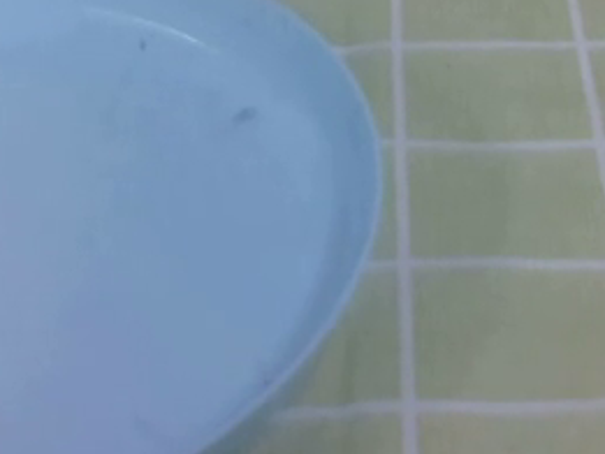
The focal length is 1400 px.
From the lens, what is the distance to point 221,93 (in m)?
0.379

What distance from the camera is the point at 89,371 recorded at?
12.22 inches

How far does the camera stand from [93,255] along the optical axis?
337mm

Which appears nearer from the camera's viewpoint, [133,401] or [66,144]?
[133,401]

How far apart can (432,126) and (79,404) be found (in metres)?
0.124

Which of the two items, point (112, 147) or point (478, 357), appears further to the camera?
point (112, 147)

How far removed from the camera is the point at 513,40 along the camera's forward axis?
0.399m

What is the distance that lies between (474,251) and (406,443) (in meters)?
0.060

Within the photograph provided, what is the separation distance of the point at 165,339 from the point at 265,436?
0.114 feet

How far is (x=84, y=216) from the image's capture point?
1.142ft

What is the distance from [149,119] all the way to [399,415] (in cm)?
11.8

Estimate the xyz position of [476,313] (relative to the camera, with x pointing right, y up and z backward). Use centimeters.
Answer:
(3.9, -2.0, -32.0)

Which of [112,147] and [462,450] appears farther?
[112,147]

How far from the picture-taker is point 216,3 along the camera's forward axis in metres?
0.393

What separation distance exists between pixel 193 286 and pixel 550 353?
3.26 inches

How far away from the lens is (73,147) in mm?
368

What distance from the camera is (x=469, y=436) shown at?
29.5 cm

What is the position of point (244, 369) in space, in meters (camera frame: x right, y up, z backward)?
(-0.013, -0.031, -0.307)

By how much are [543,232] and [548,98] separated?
0.054 meters

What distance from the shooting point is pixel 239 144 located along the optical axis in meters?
0.364

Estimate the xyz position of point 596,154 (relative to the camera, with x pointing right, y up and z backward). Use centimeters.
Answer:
(7.6, 1.9, -35.9)
